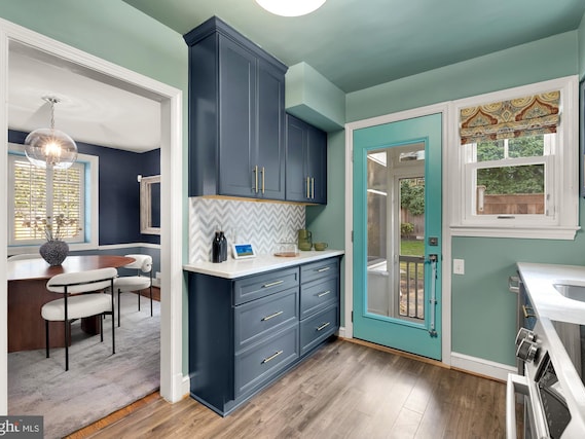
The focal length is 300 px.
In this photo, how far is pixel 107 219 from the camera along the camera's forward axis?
5.26 metres

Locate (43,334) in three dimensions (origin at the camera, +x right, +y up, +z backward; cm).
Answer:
(-245, -114, -299)

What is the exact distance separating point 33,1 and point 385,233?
2.82 m

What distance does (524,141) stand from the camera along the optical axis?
222 centimetres

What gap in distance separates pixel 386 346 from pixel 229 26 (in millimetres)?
2977

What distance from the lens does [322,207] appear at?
130 inches

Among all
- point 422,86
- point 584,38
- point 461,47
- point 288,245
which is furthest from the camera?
point 288,245

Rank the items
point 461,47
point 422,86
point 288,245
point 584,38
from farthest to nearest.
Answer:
point 288,245 > point 422,86 > point 461,47 > point 584,38

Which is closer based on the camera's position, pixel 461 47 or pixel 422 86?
pixel 461 47

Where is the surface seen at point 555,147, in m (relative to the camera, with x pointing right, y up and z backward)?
(1.91, 0.52, -2.08)

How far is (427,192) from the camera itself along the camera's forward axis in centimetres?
258

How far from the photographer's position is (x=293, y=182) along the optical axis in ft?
9.06

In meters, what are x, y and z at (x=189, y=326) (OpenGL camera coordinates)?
(-0.75, -0.78, -2.18)

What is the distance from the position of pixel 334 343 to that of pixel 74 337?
9.12ft

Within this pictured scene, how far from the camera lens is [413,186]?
8.77 ft

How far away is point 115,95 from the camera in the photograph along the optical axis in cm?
311

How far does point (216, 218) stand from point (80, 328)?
2.45 m

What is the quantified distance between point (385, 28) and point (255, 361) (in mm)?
2484

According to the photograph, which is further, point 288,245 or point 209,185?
point 288,245

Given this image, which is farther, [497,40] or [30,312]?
[30,312]

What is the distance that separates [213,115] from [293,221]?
1.56 metres

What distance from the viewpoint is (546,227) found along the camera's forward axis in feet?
6.79

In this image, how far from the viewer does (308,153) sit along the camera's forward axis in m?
2.95
